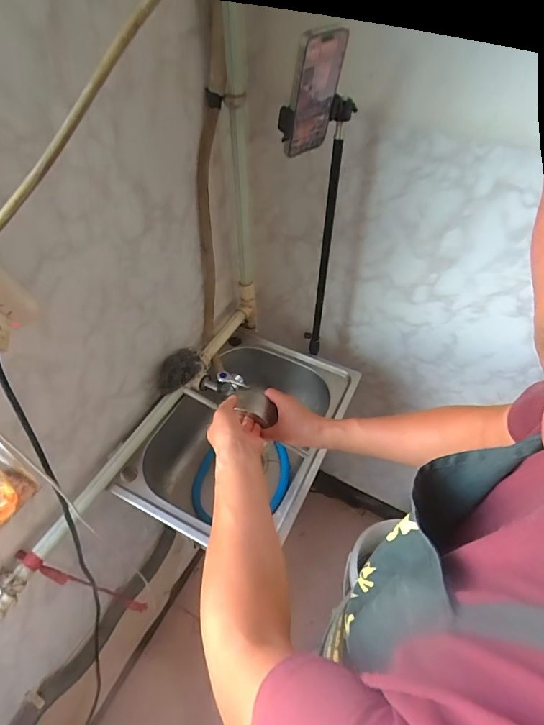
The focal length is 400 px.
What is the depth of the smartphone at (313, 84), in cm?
53.4
